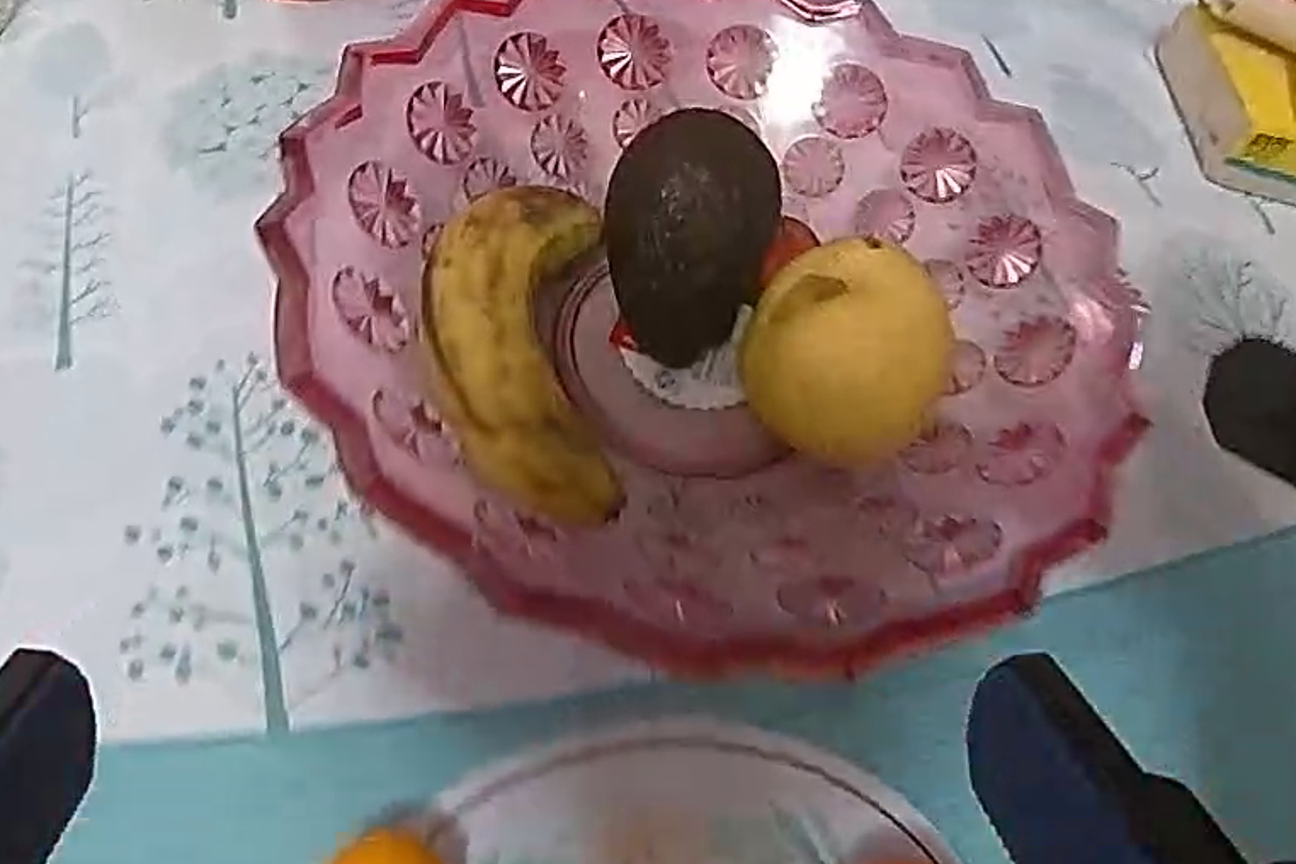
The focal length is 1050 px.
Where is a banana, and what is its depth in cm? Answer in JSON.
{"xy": [499, 320], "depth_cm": 29.3}
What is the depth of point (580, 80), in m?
0.384
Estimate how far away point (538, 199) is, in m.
0.340
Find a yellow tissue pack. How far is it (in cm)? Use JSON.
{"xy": [1293, 116], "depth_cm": 40.6}
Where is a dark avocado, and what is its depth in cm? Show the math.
Position in the image: (689, 227)
Edge pixels: (643, 354), (728, 113)
Size in the image = √((728 − 643)² + (354 − 113)²) = 256 px
Real size ≈ 8.3 cm
Distance from the camera = focal length × real size ÷ size in the image = 1050 × 8.3 ÷ 256 = 34.0 cm
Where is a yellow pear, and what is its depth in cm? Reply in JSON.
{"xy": [851, 346], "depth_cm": 29.3}
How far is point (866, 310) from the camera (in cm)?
29.6
